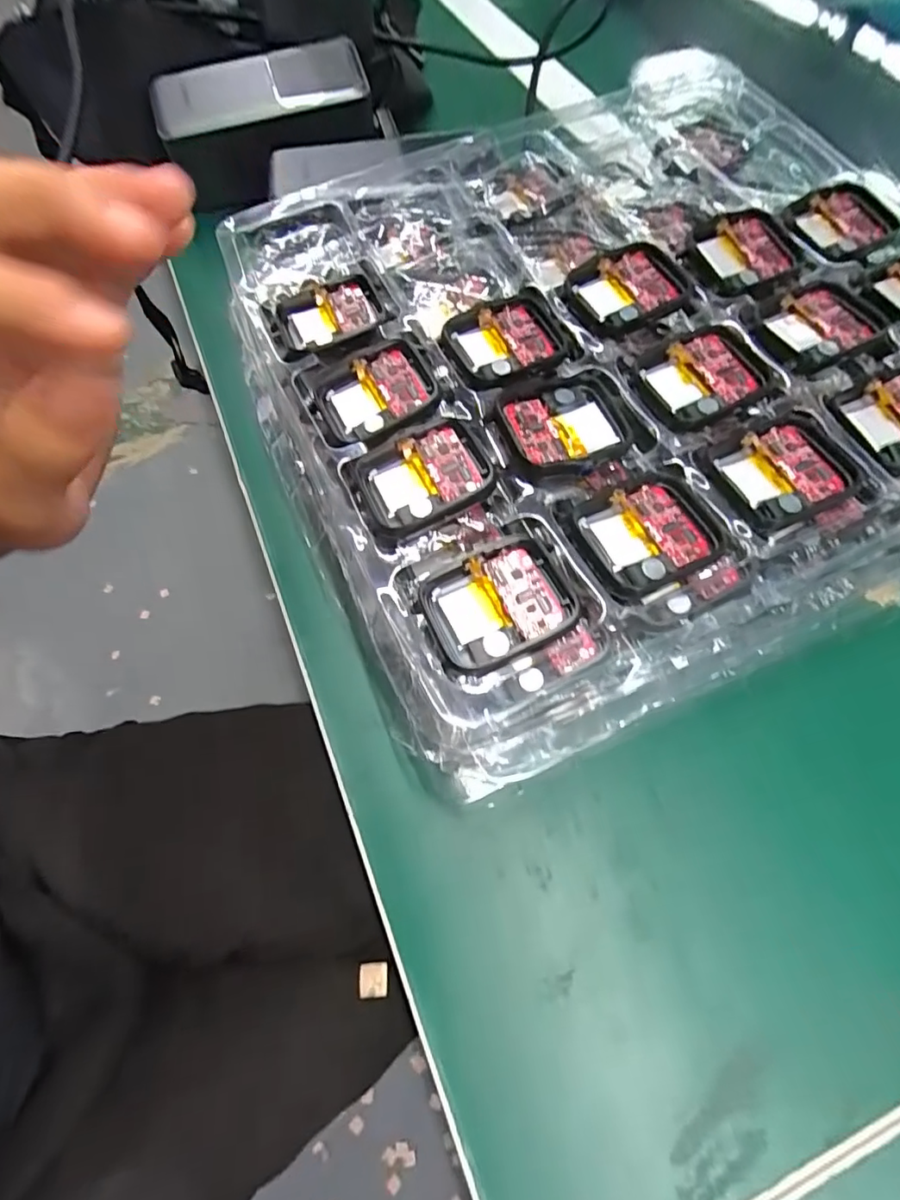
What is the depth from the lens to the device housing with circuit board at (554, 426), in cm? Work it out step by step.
Opposite edges: (511, 452), (620, 414)
Actual size parallel to the image plane ≈ 4.1 cm
Size in pixels = √((620 − 511)² + (452 − 414)²) = 115 px
Focal length ≈ 550 px
Distance = focal length × actual size ÷ size in pixels = 550 × 4.1 ÷ 115 = 19.6 cm
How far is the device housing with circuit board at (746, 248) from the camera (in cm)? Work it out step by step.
Opposite edges: (681, 256), (796, 256)
Actual size parallel to the image plane ≈ 4.9 cm
Size in pixels = 796 − 681 = 115 px
Distance = focal length × actual size ÷ size in pixels = 550 × 4.9 ÷ 115 = 23.4 cm
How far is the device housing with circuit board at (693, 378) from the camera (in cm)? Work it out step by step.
Opposite edges: (645, 405), (754, 353)
Actual size parallel to the image plane ≈ 4.5 cm
Size in pixels = √((754 − 645)² + (405 − 353)²) = 121 px
Distance = focal length × actual size ÷ size in pixels = 550 × 4.5 ÷ 121 = 20.5 cm
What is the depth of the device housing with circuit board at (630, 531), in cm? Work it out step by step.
Opposite edges: (589, 566), (692, 499)
Actual size parallel to the image plane ≈ 4.0 cm
Size in pixels = √((692 − 589)² + (566 − 499)²) = 123 px
Distance = focal length × actual size ÷ size in pixels = 550 × 4.0 ÷ 123 = 17.9 cm
